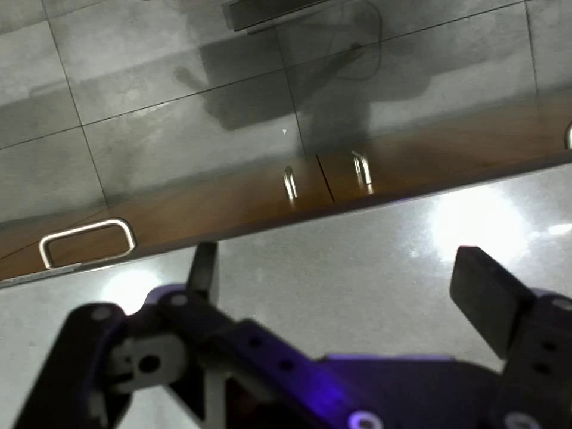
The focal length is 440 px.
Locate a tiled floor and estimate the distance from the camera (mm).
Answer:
(156, 143), 1157 mm

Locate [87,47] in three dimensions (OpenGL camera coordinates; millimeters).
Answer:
(-519, 438, -1115)

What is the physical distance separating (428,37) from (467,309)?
1.06 m

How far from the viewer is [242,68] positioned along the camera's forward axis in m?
1.11

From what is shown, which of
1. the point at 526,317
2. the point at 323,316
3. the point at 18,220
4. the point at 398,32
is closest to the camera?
the point at 526,317

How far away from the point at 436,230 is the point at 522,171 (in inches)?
2.70

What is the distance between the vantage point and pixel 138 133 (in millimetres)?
1154

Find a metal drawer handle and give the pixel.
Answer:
[81, 229]

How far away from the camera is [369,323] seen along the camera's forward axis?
0.33 metres

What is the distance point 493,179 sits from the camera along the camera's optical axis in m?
0.31

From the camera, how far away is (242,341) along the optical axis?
0.09 metres

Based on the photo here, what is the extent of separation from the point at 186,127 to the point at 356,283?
3.016 feet

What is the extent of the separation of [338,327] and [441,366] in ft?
0.81

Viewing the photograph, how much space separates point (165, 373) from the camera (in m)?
0.11

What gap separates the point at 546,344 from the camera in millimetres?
96

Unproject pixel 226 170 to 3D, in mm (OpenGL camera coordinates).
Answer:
(-161, 119, -1159)

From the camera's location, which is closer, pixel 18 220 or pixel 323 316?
pixel 323 316

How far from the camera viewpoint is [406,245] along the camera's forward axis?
319 millimetres

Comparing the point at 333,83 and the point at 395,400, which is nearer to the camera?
the point at 395,400
